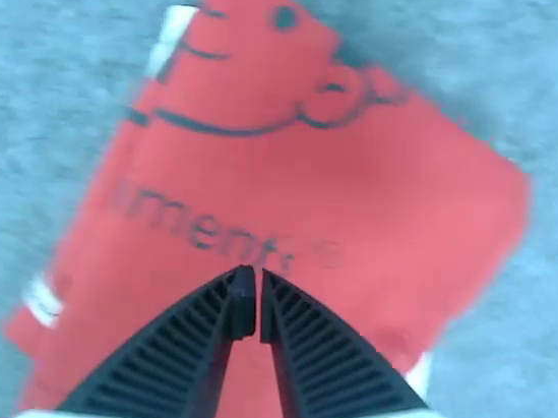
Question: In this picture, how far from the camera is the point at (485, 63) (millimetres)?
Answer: 214 mm

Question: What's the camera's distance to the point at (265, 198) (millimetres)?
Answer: 187 mm

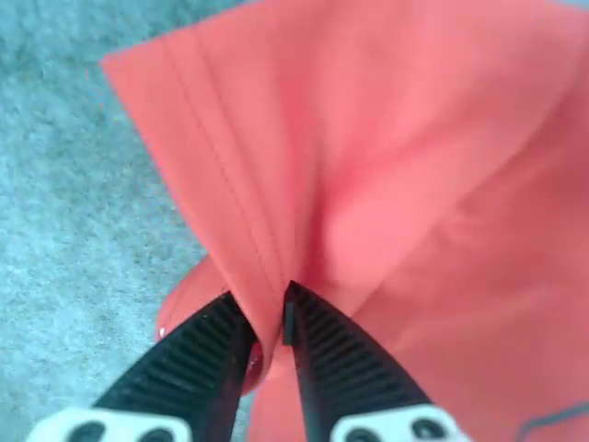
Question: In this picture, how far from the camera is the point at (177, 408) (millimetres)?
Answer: 80 mm

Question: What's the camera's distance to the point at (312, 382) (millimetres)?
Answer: 90 mm

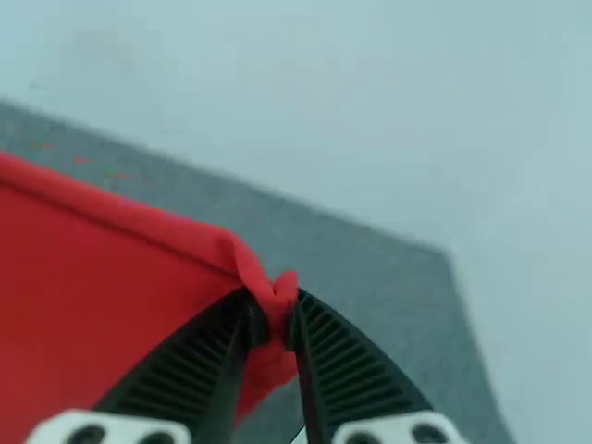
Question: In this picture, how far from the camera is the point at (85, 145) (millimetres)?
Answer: 510 mm

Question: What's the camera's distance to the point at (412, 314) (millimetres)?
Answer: 568 mm

